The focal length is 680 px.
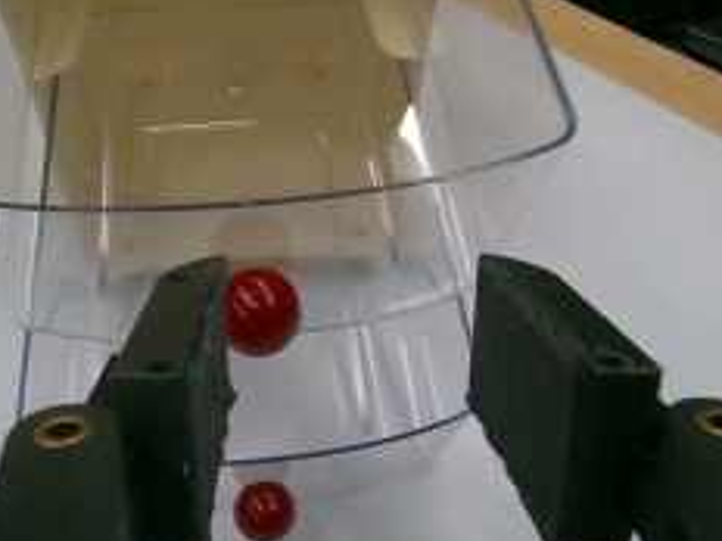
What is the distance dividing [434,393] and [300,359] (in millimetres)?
51

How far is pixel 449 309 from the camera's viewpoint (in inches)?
11.08

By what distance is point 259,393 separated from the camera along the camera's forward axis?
0.247 metres

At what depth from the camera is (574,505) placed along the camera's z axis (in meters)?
0.077

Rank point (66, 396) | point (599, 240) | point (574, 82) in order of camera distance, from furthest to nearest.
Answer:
point (574, 82) > point (599, 240) > point (66, 396)

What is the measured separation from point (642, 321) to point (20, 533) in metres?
0.272

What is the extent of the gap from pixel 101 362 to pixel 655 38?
1.977 metres

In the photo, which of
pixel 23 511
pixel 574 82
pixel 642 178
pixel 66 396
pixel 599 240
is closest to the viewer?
pixel 23 511

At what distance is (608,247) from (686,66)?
0.738ft

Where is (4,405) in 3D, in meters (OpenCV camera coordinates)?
(-0.129, 0.049, 0.234)

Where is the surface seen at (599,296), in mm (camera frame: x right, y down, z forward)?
(98, 11, 293)

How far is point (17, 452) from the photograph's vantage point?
62 mm

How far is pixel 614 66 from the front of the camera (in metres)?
0.463

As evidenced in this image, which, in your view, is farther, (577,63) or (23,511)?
(577,63)

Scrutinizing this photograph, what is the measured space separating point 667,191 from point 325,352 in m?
0.196

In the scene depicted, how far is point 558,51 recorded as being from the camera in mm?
471

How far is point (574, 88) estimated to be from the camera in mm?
405

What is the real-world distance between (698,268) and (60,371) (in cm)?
27.0

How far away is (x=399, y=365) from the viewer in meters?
0.261

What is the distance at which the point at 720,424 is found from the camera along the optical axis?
0.238ft

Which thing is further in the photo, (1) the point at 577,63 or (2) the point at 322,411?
(1) the point at 577,63

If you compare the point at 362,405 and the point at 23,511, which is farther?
the point at 362,405

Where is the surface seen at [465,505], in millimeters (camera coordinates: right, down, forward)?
(33, 76, 225)
